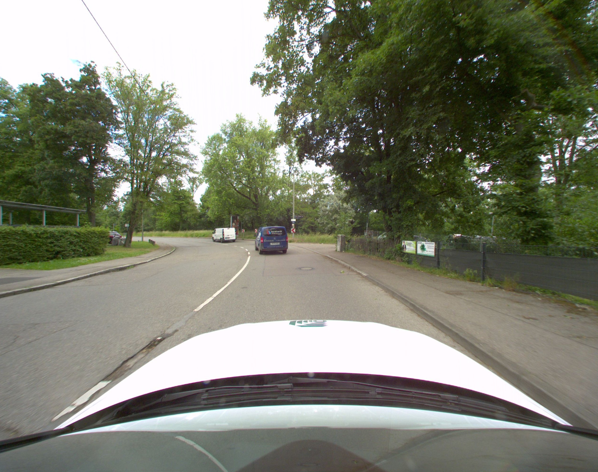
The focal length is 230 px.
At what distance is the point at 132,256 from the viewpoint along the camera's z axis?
15.5 meters

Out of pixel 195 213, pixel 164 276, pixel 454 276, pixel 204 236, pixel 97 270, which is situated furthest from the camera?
pixel 195 213

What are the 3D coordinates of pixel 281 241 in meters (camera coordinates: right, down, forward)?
(-1.13, 0.36, 14.72)

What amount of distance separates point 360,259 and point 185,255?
43.4ft

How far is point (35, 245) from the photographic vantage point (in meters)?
11.2

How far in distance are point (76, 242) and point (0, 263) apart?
2905 mm

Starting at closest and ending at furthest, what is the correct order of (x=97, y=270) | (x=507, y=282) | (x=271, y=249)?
1. (x=507, y=282)
2. (x=97, y=270)
3. (x=271, y=249)

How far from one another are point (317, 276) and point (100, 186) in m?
26.5

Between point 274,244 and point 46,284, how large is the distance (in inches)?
380

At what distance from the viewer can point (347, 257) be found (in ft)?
36.6

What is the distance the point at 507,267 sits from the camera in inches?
213

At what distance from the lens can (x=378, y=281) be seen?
6.10m

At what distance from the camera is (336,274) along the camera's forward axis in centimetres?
770

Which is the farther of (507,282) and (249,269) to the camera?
(249,269)

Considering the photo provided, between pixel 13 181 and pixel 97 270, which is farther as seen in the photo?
pixel 13 181

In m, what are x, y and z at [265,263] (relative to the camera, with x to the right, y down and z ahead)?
(-1.55, 1.26, 10.58)

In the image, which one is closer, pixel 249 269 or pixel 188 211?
pixel 249 269

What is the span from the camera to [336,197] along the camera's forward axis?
3031 cm

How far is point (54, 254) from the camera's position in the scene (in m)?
12.2

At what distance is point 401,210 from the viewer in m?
10.1

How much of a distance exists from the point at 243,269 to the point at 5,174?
983 inches

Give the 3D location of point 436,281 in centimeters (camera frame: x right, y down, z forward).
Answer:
(358, 116, 588)

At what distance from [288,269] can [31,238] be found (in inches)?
486
